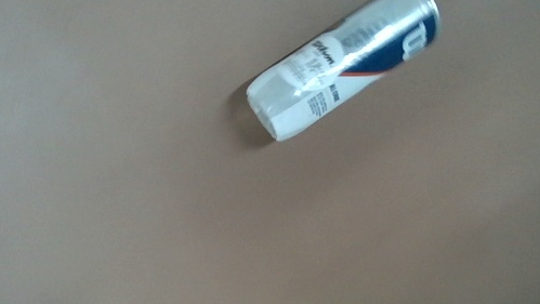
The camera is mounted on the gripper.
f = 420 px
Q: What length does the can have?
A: Around 22.0 cm long.
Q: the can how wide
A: Just about 7.1 cm.
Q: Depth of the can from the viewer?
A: About 43.0 cm from the camera.
